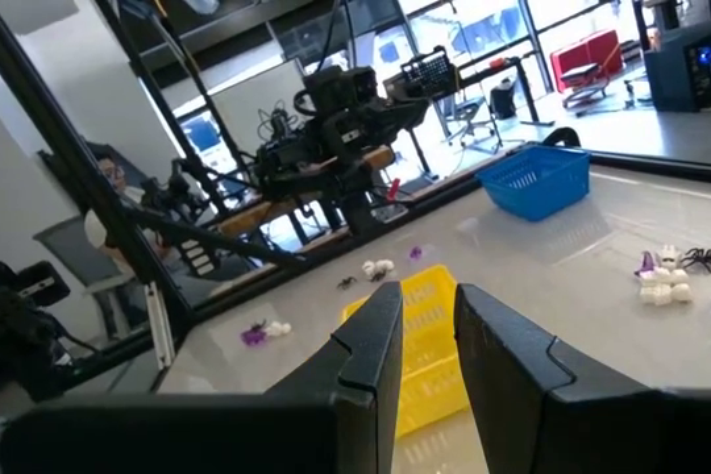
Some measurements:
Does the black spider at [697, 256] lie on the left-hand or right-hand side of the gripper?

right

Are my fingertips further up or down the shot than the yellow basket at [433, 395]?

up

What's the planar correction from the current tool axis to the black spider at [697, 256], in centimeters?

right: 24.2 and down: 8.8

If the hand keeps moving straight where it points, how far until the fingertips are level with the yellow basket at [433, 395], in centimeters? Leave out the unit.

14.6

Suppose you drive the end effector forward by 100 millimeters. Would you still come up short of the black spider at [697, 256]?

yes

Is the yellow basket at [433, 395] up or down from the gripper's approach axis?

down

